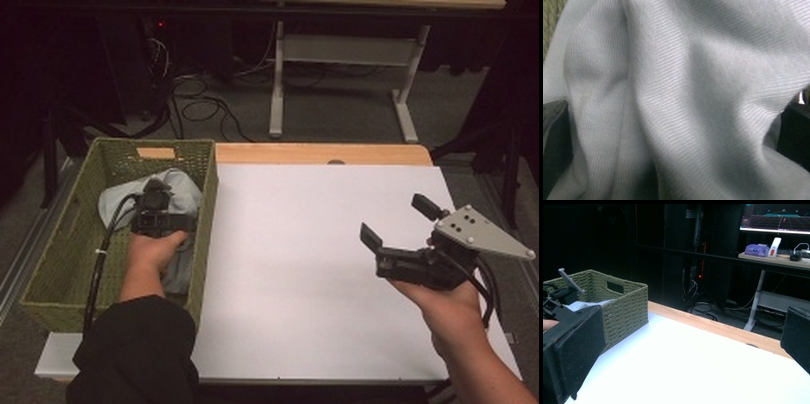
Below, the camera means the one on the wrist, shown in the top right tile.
Need depth of the point at column 637, row 169 from the camera.
Answer: Around 7.3 cm
How far apart are the point at column 685, row 152 and the point at column 559, row 79 in real space, point to point?
Answer: Around 5.6 cm
How far off is the point at column 638, row 198 from whoever took this picture?
Answer: Around 7.3 cm
